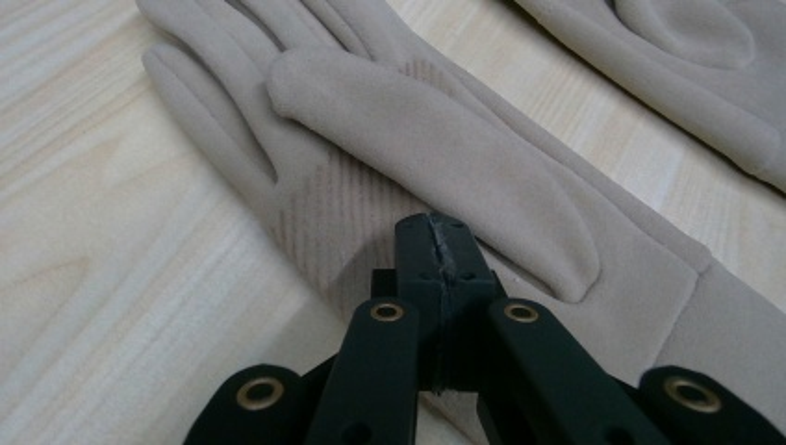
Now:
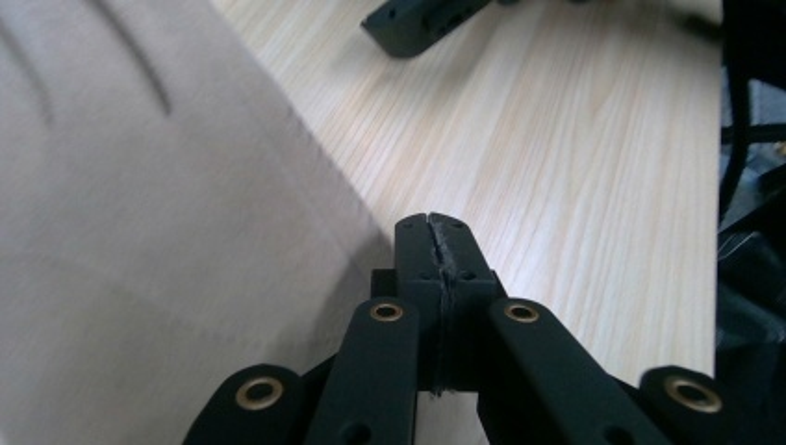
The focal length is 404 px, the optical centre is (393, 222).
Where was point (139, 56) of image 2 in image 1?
out of view
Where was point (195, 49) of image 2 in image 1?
out of view
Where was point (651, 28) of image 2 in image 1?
out of view
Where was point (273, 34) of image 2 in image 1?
out of view
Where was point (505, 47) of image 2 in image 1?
out of view
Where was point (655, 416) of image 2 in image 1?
on the gripper
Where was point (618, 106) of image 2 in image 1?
out of view
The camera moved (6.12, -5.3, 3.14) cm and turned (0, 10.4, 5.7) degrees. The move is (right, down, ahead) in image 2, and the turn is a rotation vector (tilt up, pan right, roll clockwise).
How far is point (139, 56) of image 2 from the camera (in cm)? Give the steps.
In image 1: out of view, so can't triangulate
Depth ~ 13.7 cm
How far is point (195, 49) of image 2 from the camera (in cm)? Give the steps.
In image 1: out of view, so can't triangulate
Depth ~ 14.3 cm
